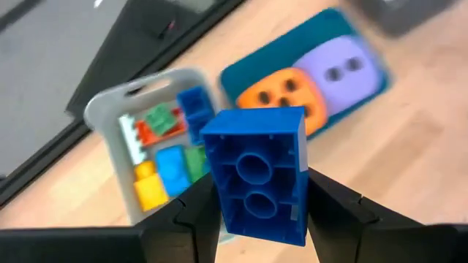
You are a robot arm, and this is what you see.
Input: I need to line up with the grey tray seen at x=110, y=120. How far sideways, in inches? Tell me briefly.
Output: Roughly 6.3 inches left for the grey tray seen at x=110, y=120.
Input: What about the blue brick seen at x=255, y=175, within 0.5 inches of the jaw tips? Write 1 for yes and 0 for no.
Output: 0
Input: From the tips of the fingers, how far forward along the approach axis is the grey tray seen at x=110, y=120, in inches? Answer in a sentence.
Output: The grey tray seen at x=110, y=120 is 6.8 inches ahead.
